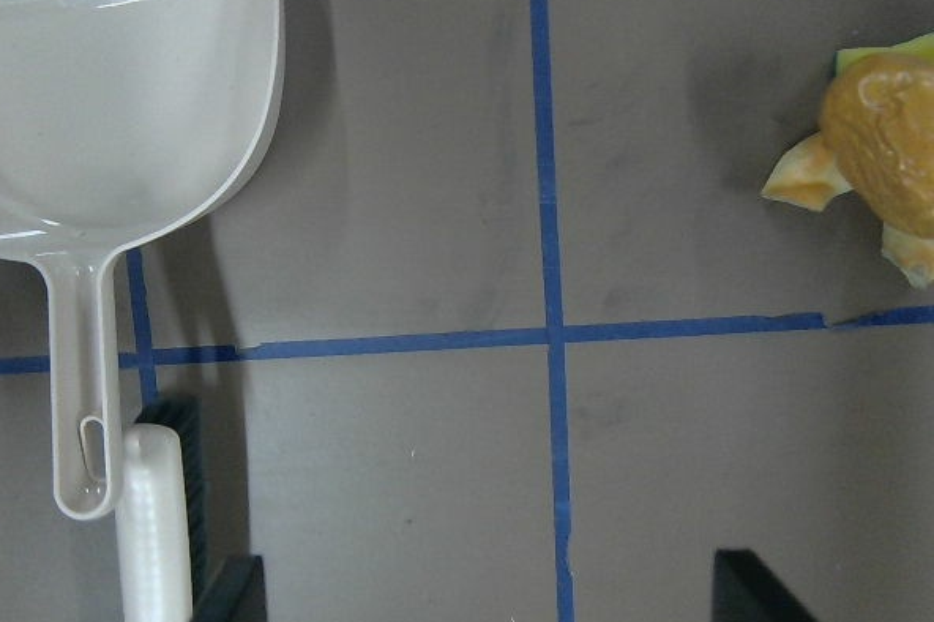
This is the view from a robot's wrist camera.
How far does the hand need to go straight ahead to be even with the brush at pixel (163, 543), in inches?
8.5 in more.

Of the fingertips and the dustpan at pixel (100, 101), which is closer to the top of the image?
The dustpan at pixel (100, 101) is nearer the top of the image than the fingertips.

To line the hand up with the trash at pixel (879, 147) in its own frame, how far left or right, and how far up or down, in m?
In the gripper frame, pointing the fingers straight at the trash at pixel (879, 147) calls for a shift of 0.193 m to the right and 0.112 m up.

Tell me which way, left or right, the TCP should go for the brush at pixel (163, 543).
For the brush at pixel (163, 543), it's left.

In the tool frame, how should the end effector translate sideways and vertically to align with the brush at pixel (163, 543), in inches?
The sideways and vertical offset from the gripper's axis to the brush at pixel (163, 543) is 6.1 in to the left and 3.5 in down.

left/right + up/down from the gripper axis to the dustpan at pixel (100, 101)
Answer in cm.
It's 20.4 cm to the left and 14.7 cm up in the gripper's frame.

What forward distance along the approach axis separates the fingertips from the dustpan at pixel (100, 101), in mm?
Roughly 271 mm ahead of the tips.

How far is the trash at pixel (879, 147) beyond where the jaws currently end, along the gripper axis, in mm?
192 mm.

